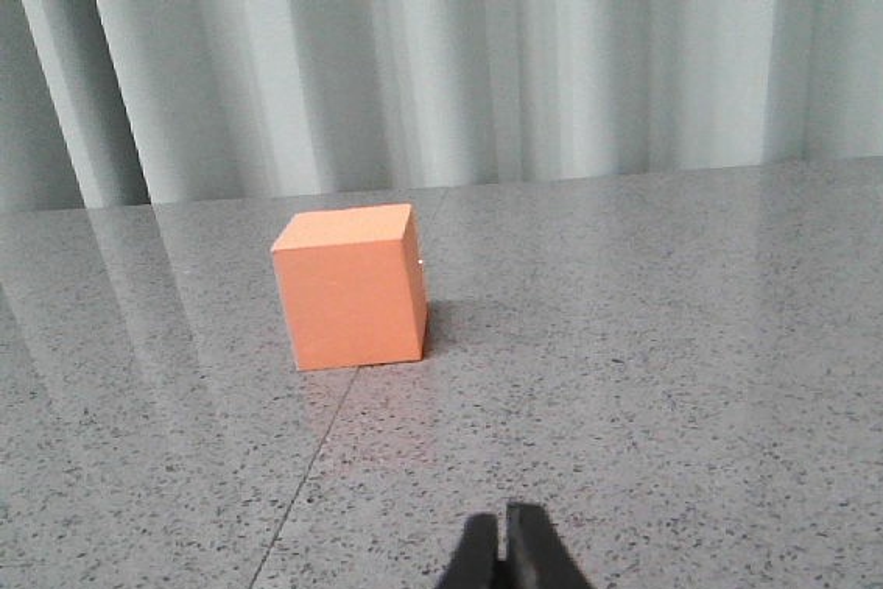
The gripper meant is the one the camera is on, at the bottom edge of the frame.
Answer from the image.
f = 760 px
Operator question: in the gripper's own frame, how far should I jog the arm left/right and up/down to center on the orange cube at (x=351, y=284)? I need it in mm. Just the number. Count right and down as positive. -71, 23
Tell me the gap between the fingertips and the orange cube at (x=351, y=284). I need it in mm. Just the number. 259
